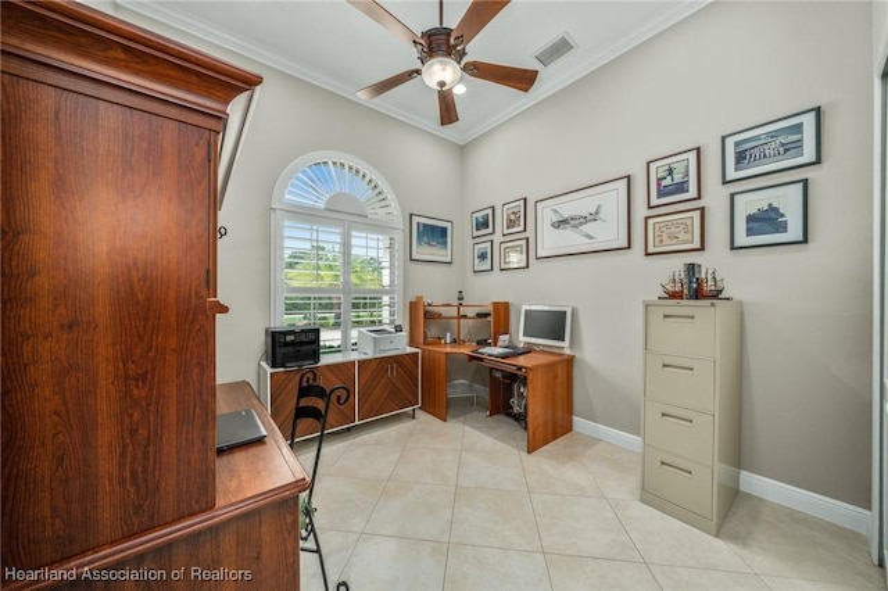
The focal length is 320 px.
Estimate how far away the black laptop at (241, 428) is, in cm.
123.2
